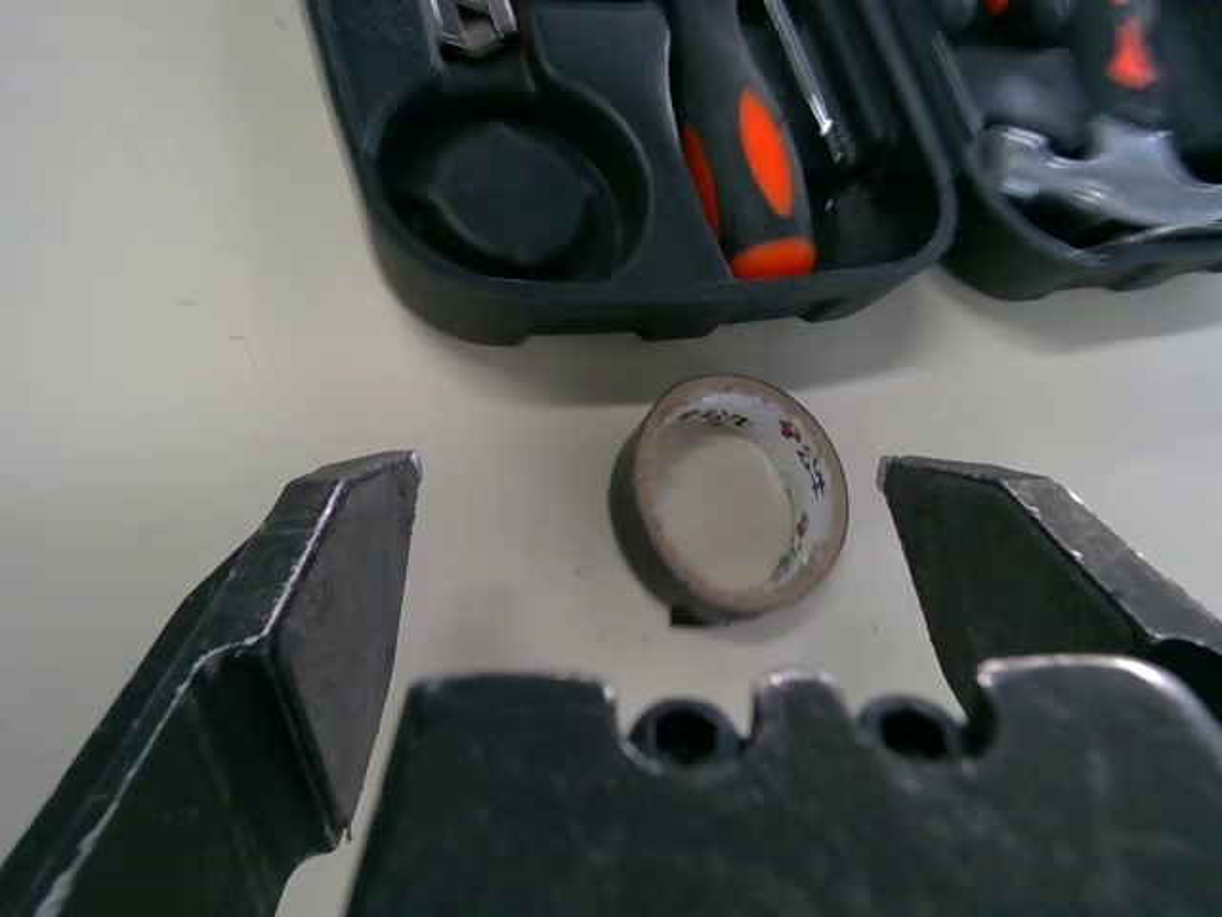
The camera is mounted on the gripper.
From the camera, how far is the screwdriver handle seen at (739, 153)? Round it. 17 centimeters
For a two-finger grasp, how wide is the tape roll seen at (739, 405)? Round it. 5 centimeters
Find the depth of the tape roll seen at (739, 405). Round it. 17 centimeters
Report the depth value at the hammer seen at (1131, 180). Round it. 20 centimeters
